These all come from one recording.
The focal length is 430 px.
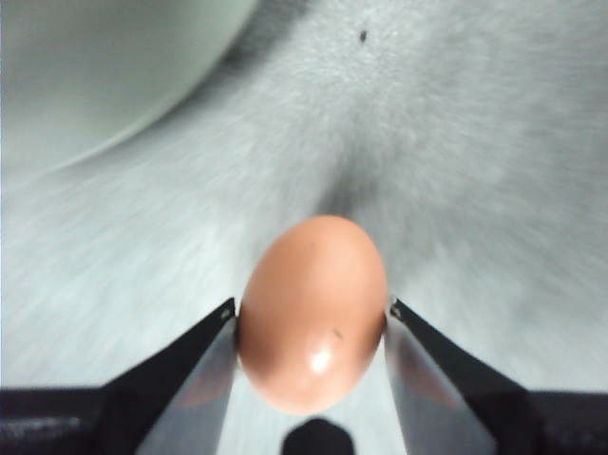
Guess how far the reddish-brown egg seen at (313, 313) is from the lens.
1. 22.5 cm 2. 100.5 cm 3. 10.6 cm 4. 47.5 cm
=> 3
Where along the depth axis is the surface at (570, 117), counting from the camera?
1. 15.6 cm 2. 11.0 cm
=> 1
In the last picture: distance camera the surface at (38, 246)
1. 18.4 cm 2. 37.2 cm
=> 1
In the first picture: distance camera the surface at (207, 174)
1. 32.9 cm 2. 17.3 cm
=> 2
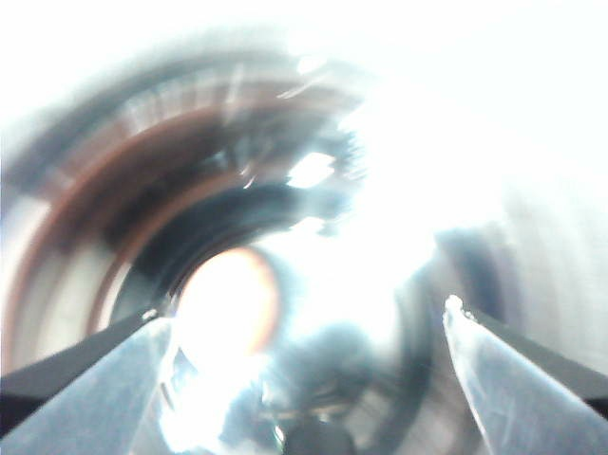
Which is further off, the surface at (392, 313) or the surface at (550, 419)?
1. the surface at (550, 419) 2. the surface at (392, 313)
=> 2
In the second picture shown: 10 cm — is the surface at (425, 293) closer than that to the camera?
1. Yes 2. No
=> 2
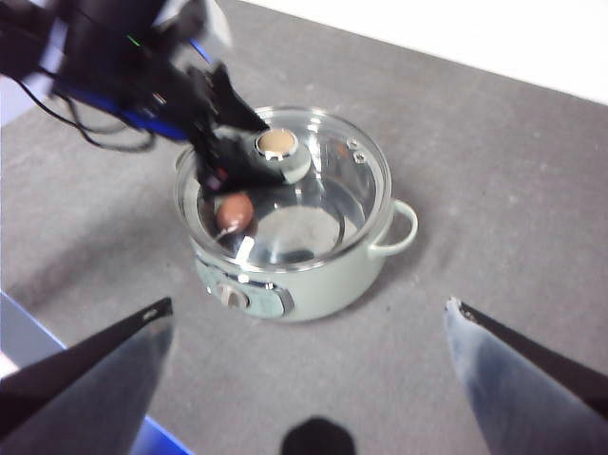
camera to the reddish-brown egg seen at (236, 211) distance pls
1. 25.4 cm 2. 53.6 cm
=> 2
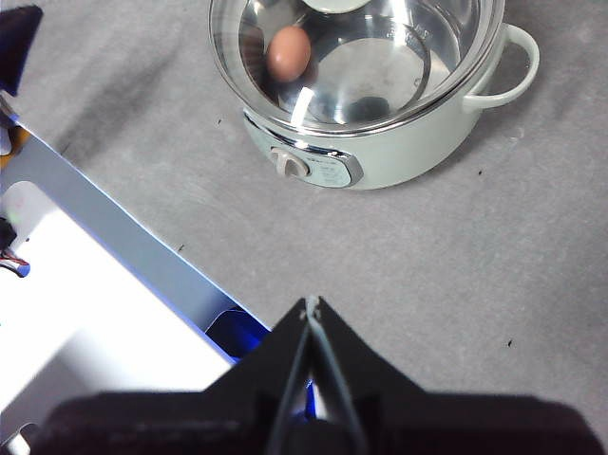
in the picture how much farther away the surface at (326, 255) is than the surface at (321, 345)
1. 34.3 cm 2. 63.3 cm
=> 1
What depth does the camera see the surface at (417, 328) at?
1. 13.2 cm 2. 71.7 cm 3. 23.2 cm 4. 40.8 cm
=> 4
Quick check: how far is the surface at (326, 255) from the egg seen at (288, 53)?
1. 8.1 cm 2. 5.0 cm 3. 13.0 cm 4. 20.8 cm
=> 4
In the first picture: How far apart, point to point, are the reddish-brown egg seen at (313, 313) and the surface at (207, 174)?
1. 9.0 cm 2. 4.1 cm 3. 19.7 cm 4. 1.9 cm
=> 1
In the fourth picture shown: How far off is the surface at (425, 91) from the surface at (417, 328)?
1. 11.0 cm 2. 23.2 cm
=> 2
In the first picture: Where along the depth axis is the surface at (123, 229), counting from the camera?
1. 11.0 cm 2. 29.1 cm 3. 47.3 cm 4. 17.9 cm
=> 4
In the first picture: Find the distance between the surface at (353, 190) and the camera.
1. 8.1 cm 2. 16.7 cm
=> 2
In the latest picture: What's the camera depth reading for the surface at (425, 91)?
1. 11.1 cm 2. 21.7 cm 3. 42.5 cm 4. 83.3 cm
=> 3
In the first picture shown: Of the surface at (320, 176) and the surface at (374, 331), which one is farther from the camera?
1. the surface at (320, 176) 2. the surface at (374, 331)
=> 1
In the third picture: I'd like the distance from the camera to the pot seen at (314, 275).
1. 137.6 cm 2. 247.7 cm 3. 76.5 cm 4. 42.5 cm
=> 4
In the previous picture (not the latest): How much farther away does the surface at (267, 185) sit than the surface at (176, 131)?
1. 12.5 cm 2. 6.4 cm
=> 2
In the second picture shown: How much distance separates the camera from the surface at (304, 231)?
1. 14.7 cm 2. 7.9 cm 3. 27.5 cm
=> 3
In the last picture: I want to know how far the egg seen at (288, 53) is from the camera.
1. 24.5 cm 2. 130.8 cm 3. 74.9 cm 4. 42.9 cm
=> 4
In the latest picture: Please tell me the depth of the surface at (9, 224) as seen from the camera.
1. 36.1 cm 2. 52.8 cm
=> 2
